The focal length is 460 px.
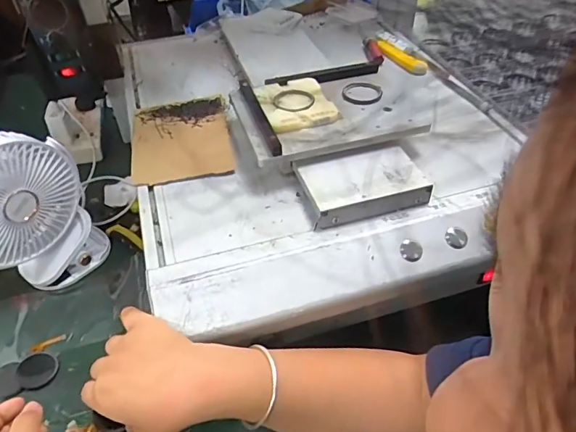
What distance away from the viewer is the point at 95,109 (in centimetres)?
83.0

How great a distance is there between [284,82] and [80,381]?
1.332ft

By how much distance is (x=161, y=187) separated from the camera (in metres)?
0.495

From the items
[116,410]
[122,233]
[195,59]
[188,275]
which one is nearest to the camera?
[116,410]

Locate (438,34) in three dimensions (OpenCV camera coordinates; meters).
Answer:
(0.245, -0.295, 0.747)

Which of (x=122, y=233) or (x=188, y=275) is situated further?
(x=122, y=233)

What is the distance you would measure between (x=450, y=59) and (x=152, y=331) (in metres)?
0.587

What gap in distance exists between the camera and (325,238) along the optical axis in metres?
0.435

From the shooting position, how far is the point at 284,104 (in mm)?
512

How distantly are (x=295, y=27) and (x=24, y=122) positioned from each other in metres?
0.584

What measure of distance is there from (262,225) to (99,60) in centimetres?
37.5

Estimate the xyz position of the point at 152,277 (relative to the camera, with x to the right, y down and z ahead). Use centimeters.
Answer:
(-12.0, 5.4, 40.8)

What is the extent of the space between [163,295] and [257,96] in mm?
255

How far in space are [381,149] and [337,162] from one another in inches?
2.03

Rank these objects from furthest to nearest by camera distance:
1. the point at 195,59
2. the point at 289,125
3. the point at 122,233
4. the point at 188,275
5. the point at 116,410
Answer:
the point at 195,59 > the point at 122,233 > the point at 289,125 > the point at 188,275 > the point at 116,410

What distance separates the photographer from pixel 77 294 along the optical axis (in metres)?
0.608

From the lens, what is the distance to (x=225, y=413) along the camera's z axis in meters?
0.348

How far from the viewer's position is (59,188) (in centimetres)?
54.8

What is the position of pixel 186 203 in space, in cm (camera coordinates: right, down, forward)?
(-10.5, -1.3, 47.4)

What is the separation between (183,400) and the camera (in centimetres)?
34.3

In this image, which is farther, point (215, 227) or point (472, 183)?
point (472, 183)

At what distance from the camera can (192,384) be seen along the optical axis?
0.346m

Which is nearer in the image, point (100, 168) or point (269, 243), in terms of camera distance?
point (269, 243)
